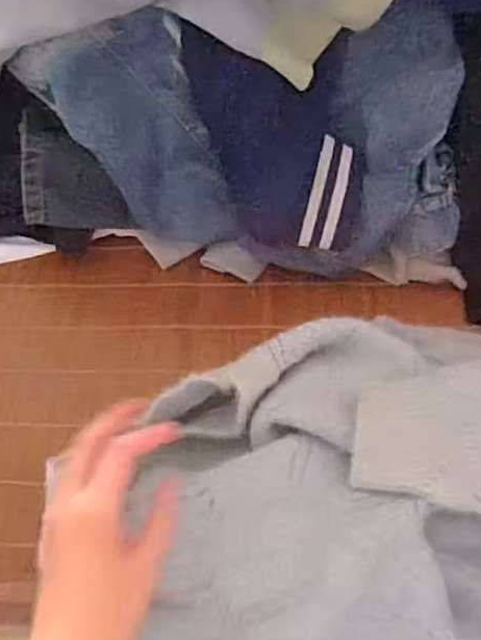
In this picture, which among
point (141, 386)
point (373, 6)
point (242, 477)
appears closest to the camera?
point (242, 477)

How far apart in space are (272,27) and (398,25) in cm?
11.9

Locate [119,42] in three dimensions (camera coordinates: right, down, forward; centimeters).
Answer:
(-10.4, -23.9, 55.2)

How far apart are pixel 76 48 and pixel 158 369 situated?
0.289 metres

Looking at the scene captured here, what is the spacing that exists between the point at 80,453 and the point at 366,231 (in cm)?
32.4

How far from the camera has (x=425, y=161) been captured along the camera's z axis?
0.574 metres

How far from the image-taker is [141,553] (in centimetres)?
38.4

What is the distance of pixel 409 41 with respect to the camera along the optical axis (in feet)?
1.849

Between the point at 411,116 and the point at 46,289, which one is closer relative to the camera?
the point at 411,116

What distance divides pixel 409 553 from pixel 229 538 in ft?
0.380

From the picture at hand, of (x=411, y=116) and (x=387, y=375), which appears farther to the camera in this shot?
(x=411, y=116)

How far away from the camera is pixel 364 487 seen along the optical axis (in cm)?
46.8

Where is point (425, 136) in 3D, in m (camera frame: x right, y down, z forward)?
(0.159, -0.159, 0.573)

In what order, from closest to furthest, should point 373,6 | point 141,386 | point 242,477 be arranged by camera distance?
point 242,477, point 373,6, point 141,386

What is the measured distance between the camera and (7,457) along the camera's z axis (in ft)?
1.811

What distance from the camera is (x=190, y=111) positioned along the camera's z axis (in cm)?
58.4

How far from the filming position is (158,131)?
59.0 cm

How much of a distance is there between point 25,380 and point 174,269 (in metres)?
0.174

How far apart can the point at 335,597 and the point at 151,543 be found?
0.124 meters

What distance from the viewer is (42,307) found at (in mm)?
645

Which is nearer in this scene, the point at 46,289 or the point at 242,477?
the point at 242,477

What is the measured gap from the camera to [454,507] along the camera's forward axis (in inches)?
17.55

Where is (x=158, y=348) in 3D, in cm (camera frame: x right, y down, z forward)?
(-7.6, 2.5, 61.4)
